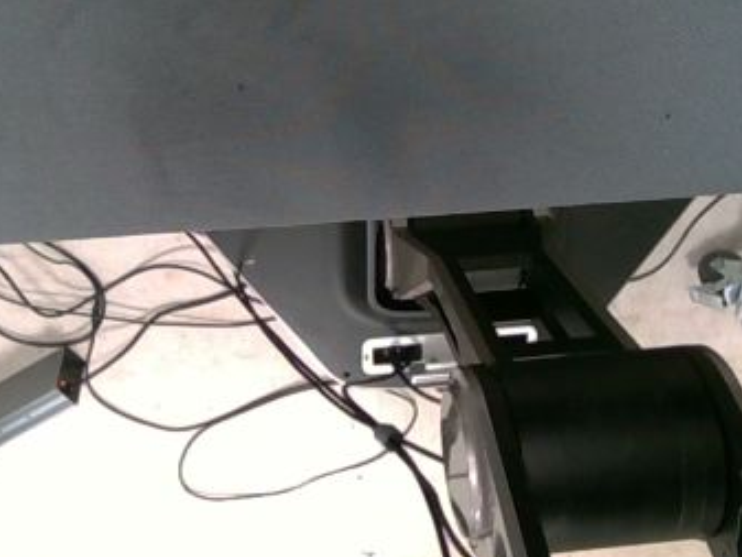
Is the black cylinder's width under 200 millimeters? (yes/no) yes
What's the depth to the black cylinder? About 504 millimeters.
